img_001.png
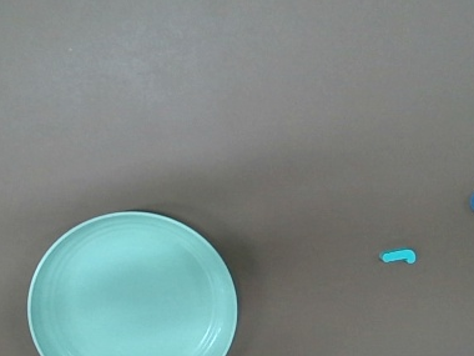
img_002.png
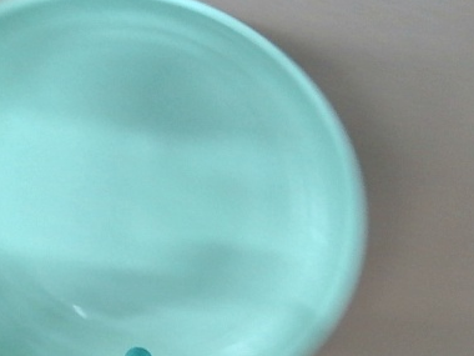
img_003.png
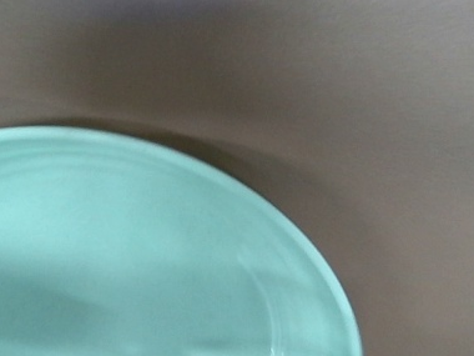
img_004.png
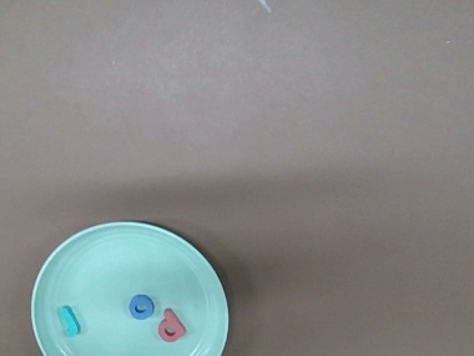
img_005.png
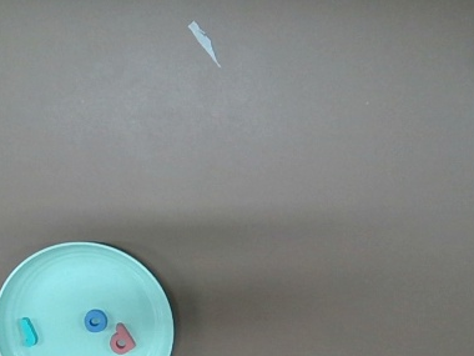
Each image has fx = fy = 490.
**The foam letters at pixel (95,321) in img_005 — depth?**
52 centimetres.

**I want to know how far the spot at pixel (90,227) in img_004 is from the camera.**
44 centimetres.

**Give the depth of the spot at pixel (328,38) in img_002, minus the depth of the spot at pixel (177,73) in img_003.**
5 centimetres.

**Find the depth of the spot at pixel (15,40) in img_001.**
42 centimetres.

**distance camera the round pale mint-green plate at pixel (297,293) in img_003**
17 centimetres.

